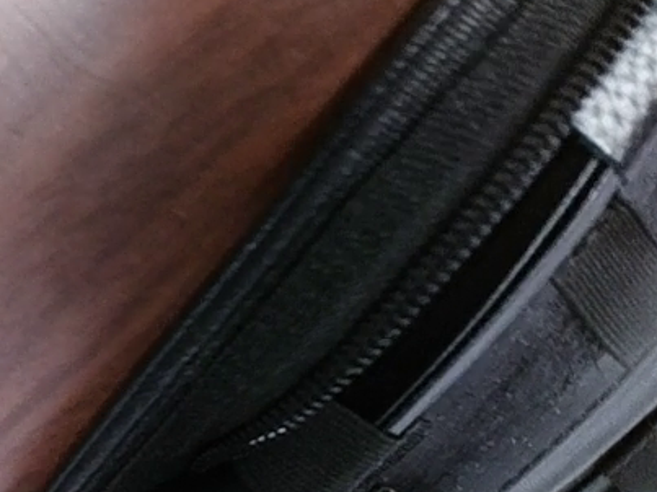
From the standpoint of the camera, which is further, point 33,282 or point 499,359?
point 499,359

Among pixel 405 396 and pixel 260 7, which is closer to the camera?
pixel 260 7

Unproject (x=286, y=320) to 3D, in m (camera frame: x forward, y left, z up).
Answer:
(0.076, 0.006, -0.010)

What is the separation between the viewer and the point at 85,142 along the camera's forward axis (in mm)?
62

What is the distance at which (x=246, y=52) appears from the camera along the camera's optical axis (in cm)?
6.3

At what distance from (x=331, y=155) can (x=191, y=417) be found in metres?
0.046

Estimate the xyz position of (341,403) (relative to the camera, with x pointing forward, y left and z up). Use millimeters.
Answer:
(82, -2, -24)

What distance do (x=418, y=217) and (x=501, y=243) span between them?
0.51 inches

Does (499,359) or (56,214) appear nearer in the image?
(56,214)

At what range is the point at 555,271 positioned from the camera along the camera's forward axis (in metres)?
0.082

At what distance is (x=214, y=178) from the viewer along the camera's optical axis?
69 mm

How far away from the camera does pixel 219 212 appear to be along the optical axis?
72 mm

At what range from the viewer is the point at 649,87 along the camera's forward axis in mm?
67

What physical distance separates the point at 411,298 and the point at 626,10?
1.94 inches

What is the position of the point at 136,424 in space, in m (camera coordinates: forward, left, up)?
(0.082, 0.030, -0.029)

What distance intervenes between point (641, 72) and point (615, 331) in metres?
0.053

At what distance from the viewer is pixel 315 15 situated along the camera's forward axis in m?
0.062

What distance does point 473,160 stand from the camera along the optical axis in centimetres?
6.9

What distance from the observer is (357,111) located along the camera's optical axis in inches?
2.61

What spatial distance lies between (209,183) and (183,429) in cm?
4.1

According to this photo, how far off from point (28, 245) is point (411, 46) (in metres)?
0.056
